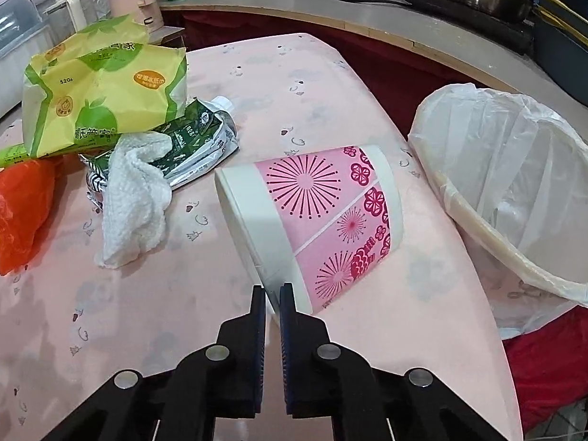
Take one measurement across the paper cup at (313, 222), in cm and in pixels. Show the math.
Physical span ~ 7.5 cm
Endpoints: (301, 154), (328, 304)
Span in the image = sqrt((328 - 301)**2 + (304 - 154)**2) = 152 px
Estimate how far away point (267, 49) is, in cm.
36.8
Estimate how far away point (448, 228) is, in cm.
17.2
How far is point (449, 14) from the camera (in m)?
0.380
